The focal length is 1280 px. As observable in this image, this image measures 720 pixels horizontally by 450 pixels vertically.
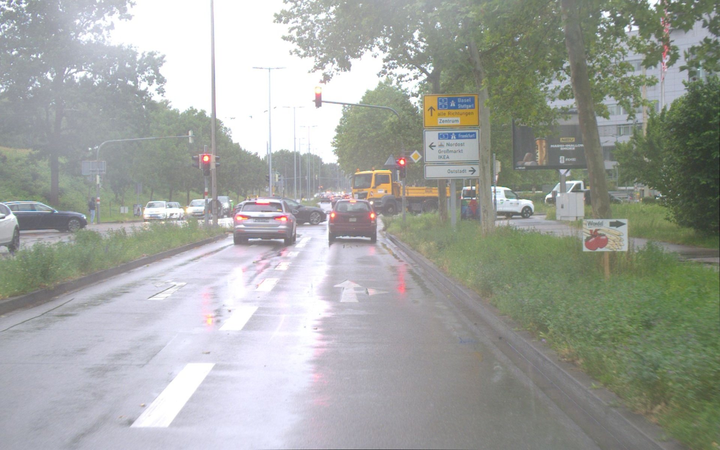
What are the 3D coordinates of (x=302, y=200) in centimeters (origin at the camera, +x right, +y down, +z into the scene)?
(-191, -68, 4472)

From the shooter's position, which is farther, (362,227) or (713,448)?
(362,227)

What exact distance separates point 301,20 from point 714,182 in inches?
706

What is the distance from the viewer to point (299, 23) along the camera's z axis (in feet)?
153

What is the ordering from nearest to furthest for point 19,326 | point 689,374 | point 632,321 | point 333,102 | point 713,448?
point 713,448
point 689,374
point 632,321
point 19,326
point 333,102

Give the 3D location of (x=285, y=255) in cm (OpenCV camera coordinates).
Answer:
(-224, 107, 4007)

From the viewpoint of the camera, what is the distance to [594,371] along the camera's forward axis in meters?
10.1

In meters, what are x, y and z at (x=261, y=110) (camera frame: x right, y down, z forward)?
(-3.32, -3.78, 44.48)

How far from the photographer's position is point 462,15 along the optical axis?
3001cm

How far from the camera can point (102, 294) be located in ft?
63.9

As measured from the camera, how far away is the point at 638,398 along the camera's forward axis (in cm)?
863

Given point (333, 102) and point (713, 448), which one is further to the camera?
point (333, 102)

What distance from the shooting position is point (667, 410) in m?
8.14

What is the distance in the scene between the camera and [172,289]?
2080 centimetres

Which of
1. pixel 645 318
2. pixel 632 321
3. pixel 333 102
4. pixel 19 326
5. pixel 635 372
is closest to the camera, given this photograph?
pixel 635 372

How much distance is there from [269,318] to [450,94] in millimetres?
29407

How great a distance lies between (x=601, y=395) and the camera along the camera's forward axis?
9095mm

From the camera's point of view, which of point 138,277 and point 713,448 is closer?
point 713,448

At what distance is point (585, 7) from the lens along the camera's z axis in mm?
18622

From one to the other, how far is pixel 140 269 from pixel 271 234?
1429cm

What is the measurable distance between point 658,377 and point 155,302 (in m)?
11.1

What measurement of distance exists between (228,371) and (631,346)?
11.9 ft

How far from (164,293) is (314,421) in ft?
36.7
